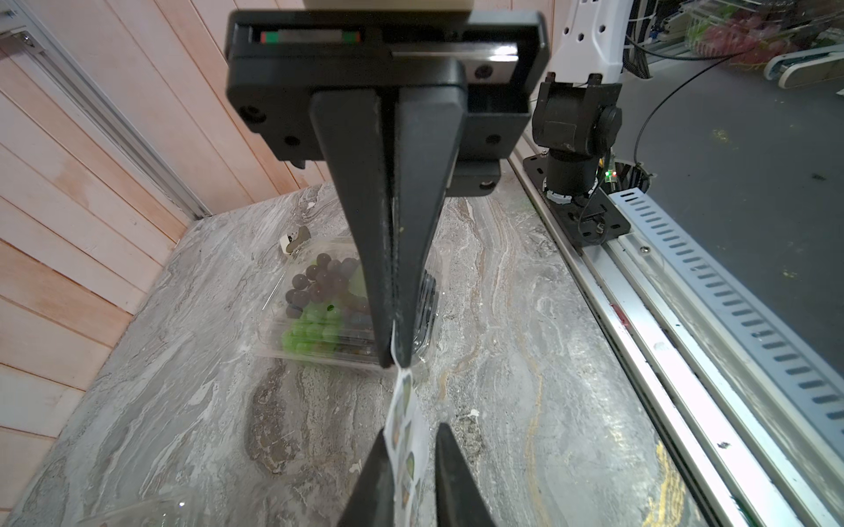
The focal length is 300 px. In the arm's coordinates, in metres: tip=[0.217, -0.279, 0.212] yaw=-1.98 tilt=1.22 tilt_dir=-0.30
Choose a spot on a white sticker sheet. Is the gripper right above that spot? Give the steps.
White sticker sheet: pixel (402, 410)
Where the gripper would land: (414, 436)
Error right in the image ≈ 0.001 m
Error up in the image ≈ 0.002 m
Image right, in the arm's axes = (cos(yaw), sin(yaw)) = (cos(-1.98), sin(-1.98)) = (-0.398, -0.917)
Image up, in the arm's axes = (-sin(yaw), cos(yaw)) = (0.917, -0.398)
Move = error right × image right + error up × image up = 0.001 × (-0.398, -0.917) + 0.002 × (0.917, -0.398) = (0.001, -0.002) m
New position = tip + move = (0.217, -0.279) + (0.001, -0.002) = (0.218, -0.281) m
Length of the move = √(0.001² + (-0.002)²) = 0.002 m
Lined up (within 0.02 m)? 0.002 < 0.02, so yes
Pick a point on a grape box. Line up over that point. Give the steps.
Grape box: pixel (319, 311)
Where the gripper would land: (414, 436)
Error right in the image ≈ -0.146 m
Error up in the image ≈ 0.159 m
Image right, in the arm's axes = (cos(yaw), sin(yaw)) = (cos(-1.98), sin(-1.98)) = (-0.398, -0.917)
Image up, in the arm's axes = (-sin(yaw), cos(yaw)) = (0.917, -0.398)
Move = error right × image right + error up × image up = -0.146 × (-0.398, -0.917) + 0.159 × (0.917, -0.398) = (0.204, 0.071) m
New position = tip + move = (0.217, -0.279) + (0.204, 0.071) = (0.421, -0.208) m
Length of the move = √(0.204² + 0.071²) = 0.216 m
Lined up before the move (within 0.02 m)? 0.216 ≥ 0.02, so no
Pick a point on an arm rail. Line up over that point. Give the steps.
Arm rail: pixel (638, 283)
Where the gripper would land: (414, 436)
Error right in the image ≈ 0.190 m
Error up in the image ≈ 0.175 m
Image right, in the arm's axes = (cos(yaw), sin(yaw)) = (cos(-1.98), sin(-1.98)) = (-0.398, -0.917)
Image up, in the arm's axes = (-sin(yaw), cos(yaw)) = (0.917, -0.398)
Move = error right × image right + error up × image up = 0.190 × (-0.398, -0.917) + 0.175 × (0.917, -0.398) = (0.085, -0.244) m
New position = tip + move = (0.217, -0.279) + (0.085, -0.244) = (0.302, -0.523) m
Length of the move = √(0.085² + (-0.244)²) = 0.258 m
Lined up before the move (within 0.02 m)? 0.258 ≥ 0.02, so no
